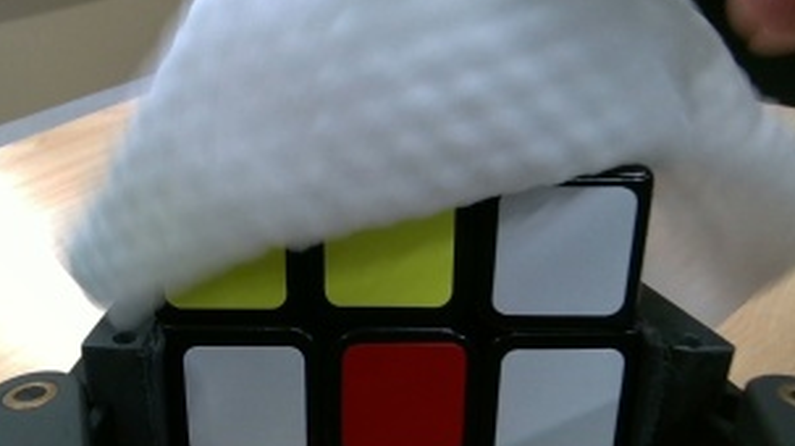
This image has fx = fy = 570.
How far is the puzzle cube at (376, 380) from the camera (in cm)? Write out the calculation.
Physical span ~ 6.2 cm
Edges: (167, 384), (637, 377)
Span in pixels = sqrt((637 - 167)**2 + (384 - 377)**2) = 470 px
Depth = focal length * physical span / span in pixels = 570 * 6.2 / 470 = 7.5 cm
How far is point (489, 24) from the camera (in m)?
0.076
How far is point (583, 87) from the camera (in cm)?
7.7
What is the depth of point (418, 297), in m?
0.073
